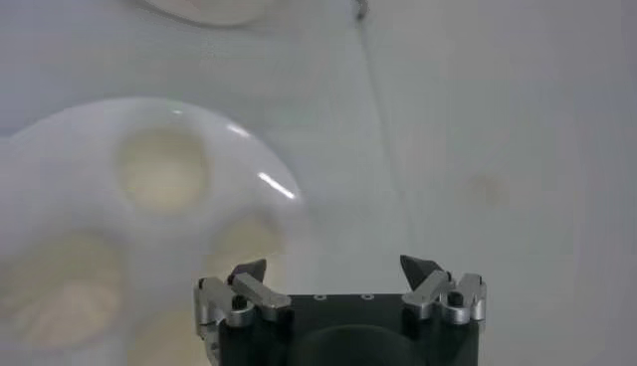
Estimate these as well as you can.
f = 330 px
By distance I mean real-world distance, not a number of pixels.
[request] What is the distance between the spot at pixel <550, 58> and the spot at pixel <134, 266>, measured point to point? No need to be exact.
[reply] 51 cm
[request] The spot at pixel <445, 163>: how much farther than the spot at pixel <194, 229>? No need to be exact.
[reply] 17 cm
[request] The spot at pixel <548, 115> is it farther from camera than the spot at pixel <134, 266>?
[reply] yes
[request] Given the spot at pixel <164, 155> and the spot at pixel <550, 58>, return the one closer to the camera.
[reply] the spot at pixel <164, 155>
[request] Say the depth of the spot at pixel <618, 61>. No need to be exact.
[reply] 35 cm
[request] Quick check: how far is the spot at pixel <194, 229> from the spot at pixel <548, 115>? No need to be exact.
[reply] 43 cm
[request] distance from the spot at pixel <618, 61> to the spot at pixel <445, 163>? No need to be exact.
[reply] 22 cm
